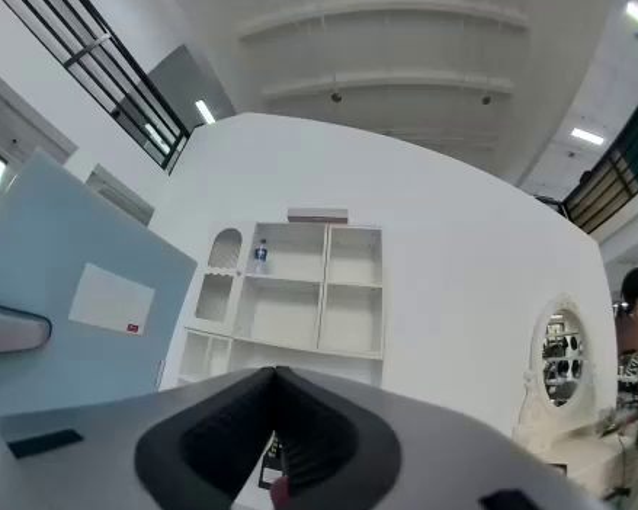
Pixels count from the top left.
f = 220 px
- Find which of the surface at x=398, y=356 and the surface at x=349, y=300 lies farther from the camera.
- the surface at x=349, y=300
- how far away is the surface at x=212, y=205 from the camera in this shot
Answer in m.
- roughly 1.68 m
- Quick one: depth of the surface at x=202, y=292? Answer in m.
- roughly 1.03 m
